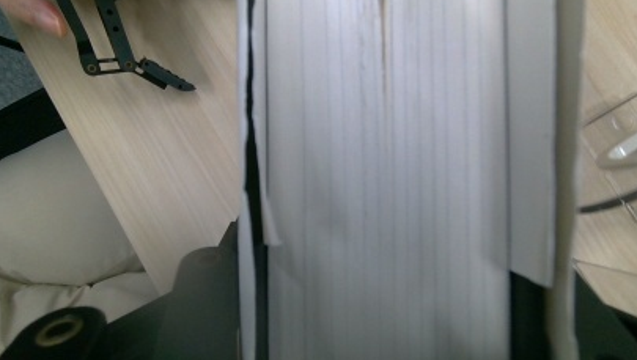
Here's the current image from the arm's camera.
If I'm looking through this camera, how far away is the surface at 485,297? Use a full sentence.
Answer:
From the lens, the surface at 485,297 is about 0.064 m away.
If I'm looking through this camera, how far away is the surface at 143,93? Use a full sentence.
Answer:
From the lens, the surface at 143,93 is about 0.284 m away.
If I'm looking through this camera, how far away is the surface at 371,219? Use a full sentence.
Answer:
From the lens, the surface at 371,219 is about 0.065 m away.
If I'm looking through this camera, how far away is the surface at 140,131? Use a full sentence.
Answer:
From the lens, the surface at 140,131 is about 0.283 m away.
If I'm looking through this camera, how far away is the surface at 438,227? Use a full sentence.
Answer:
From the lens, the surface at 438,227 is about 0.065 m away.
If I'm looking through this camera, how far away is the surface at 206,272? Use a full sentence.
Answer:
From the lens, the surface at 206,272 is about 0.069 m away.
